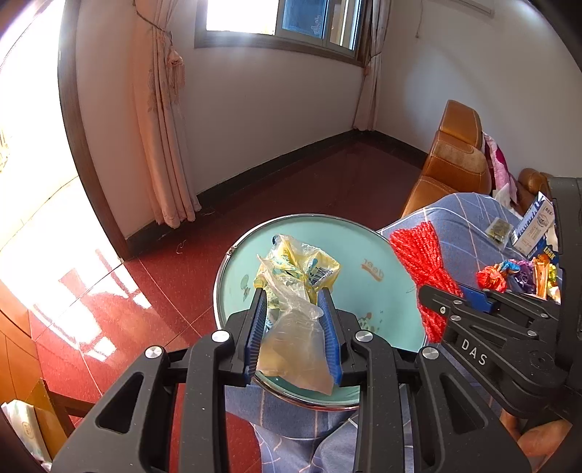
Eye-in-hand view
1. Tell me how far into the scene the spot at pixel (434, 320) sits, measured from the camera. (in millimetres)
144
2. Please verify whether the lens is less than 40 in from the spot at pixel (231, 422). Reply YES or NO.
YES
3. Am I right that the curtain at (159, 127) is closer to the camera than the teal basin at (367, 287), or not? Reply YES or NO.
NO
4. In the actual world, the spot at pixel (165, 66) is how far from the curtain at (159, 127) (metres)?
0.232
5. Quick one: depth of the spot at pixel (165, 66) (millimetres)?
492
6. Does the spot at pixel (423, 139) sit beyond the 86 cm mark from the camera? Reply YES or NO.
YES
